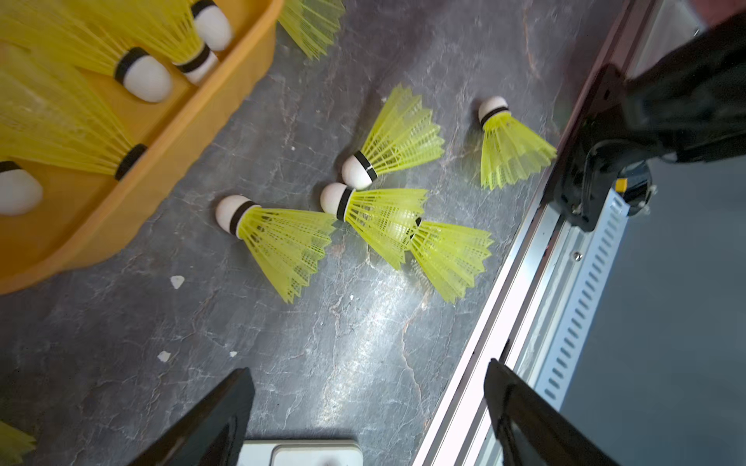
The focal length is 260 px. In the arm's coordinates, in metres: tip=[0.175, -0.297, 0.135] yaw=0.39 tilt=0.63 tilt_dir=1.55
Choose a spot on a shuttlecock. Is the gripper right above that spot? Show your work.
Shuttlecock: pixel (516, 152)
Going straight down, the gripper lands at: (326, 313)
Offset right in the image ≈ 0.153 m
Offset up in the image ≈ 0.124 m
Image right, in the arm's axes = (cos(yaw), sin(yaw)) = (cos(0.39), sin(0.39)) = (0.925, 0.380)
Image up, in the arm's axes = (-sin(yaw), cos(yaw)) = (-0.380, 0.925)
Move = offset right · image right + offset up · image up = 0.153 · (0.925, 0.380) + 0.124 · (-0.380, 0.925) = (0.094, 0.173) m
New position = tip + move = (0.175, -0.297) + (0.094, 0.173) = (0.269, -0.124) m
Distance to move = √(0.094² + 0.173²) = 0.197 m
Lined up (within 0.02 m)? 0.197 ≥ 0.02, so no
